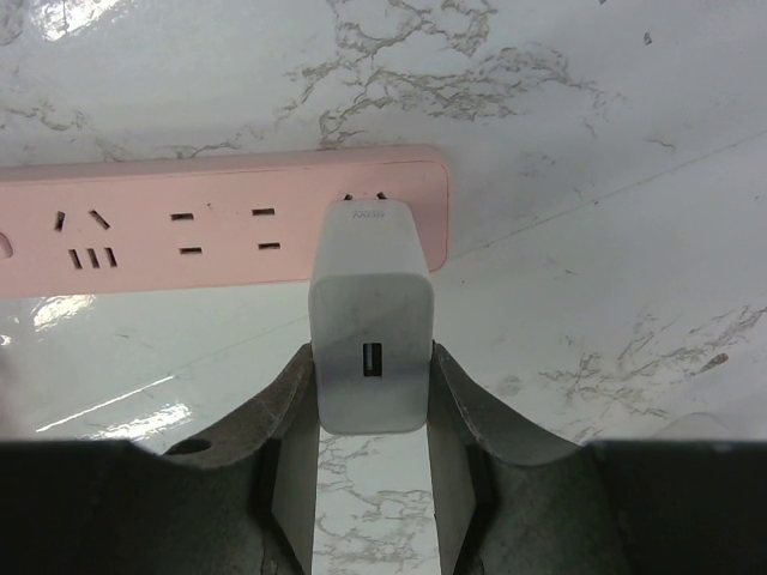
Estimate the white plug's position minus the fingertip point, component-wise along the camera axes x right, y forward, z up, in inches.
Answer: (0.0, -1.2, 0.8)
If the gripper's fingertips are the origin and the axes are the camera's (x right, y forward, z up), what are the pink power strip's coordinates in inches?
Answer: (-1.9, 0.5, 1.7)
